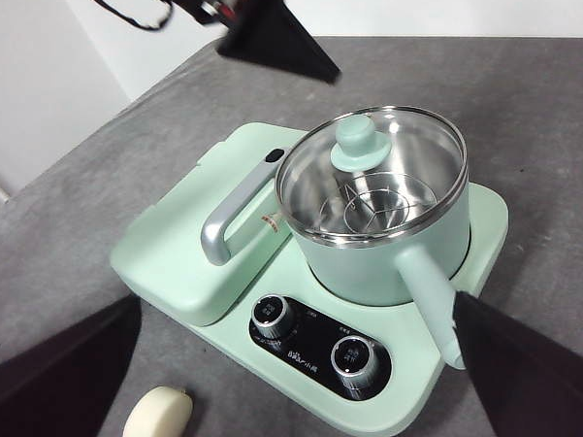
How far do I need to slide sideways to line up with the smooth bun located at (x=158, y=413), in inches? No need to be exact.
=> left 5
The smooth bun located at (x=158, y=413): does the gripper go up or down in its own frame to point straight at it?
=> down
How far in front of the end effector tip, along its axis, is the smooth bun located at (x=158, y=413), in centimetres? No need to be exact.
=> 18
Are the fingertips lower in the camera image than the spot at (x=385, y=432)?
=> no
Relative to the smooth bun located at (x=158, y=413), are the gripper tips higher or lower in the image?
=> higher
